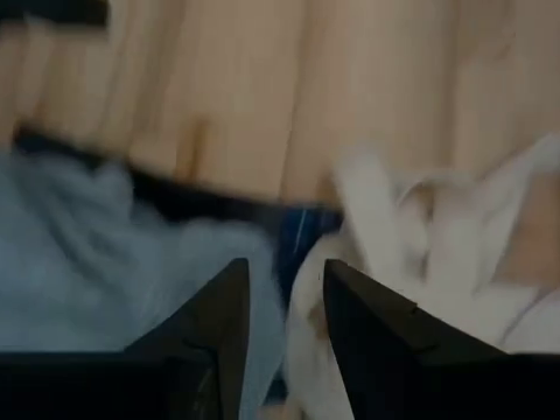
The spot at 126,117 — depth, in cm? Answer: roughly 32.5 centimeters
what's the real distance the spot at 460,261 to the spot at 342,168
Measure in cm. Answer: roughly 11.0 centimeters
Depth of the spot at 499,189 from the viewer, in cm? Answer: roughly 29.7 centimeters
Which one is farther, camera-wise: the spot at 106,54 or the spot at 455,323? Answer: the spot at 106,54
